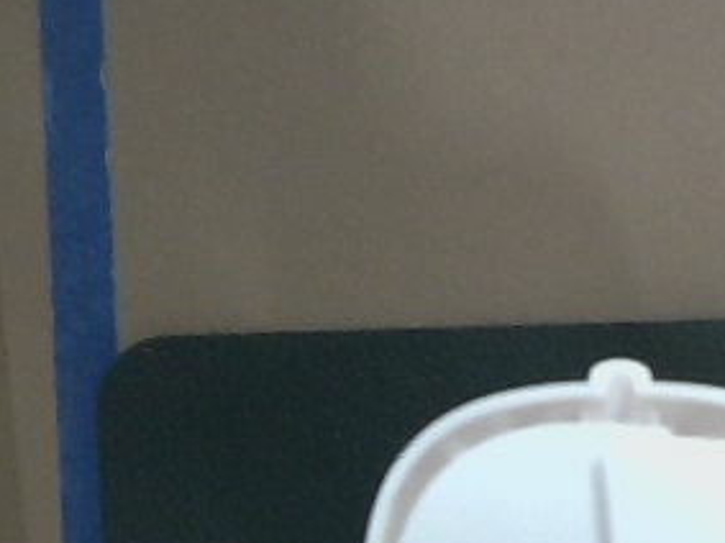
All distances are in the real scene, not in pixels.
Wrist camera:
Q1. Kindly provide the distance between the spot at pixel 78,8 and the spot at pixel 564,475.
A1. 10.7 cm.

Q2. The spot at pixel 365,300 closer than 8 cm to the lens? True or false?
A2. False.

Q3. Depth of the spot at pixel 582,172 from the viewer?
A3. 17.9 cm.

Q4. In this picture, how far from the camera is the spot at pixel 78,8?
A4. 19.1 cm.

